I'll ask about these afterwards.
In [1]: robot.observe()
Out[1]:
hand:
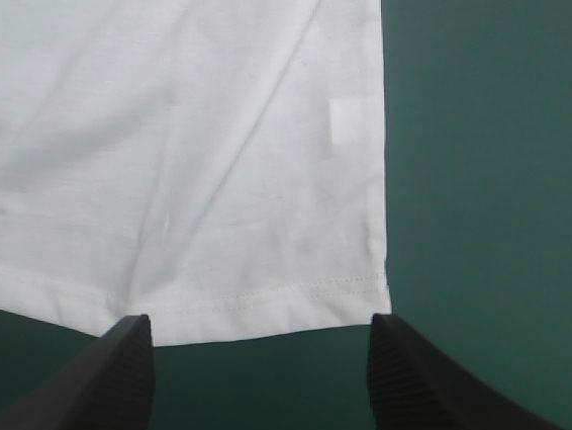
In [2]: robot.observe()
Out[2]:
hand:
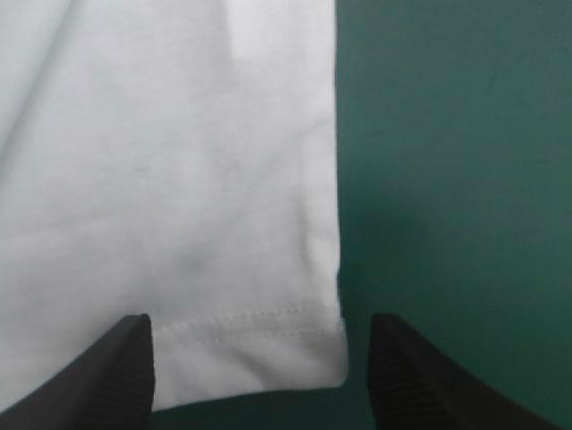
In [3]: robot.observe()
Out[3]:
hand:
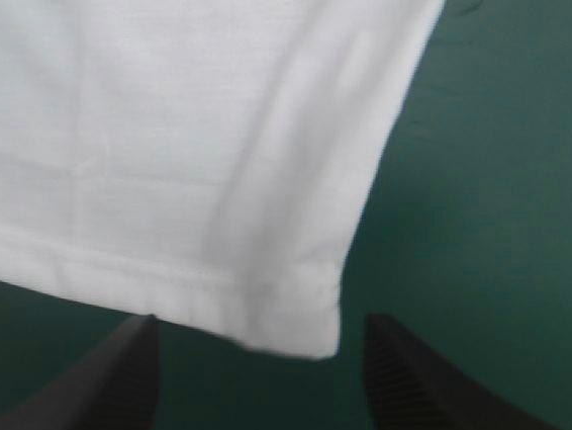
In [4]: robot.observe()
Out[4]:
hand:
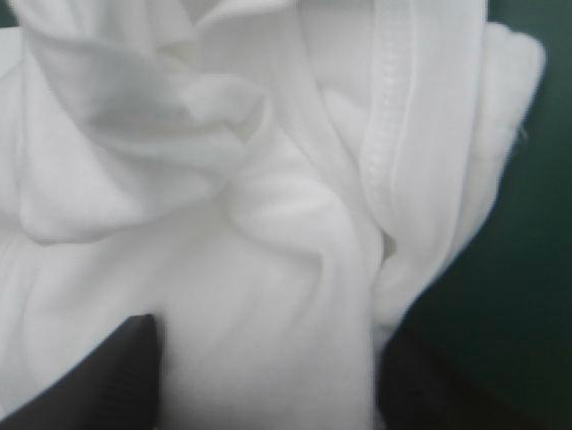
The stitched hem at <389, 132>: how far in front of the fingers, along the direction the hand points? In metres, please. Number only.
0.006
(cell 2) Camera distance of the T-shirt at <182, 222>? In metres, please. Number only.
0.131
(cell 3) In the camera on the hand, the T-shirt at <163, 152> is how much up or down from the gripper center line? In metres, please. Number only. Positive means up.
+0.031
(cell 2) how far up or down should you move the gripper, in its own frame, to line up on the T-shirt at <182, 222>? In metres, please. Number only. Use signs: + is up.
+0.026
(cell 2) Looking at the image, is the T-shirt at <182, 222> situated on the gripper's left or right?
left
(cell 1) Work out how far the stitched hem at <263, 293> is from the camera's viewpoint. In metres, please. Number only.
0.237
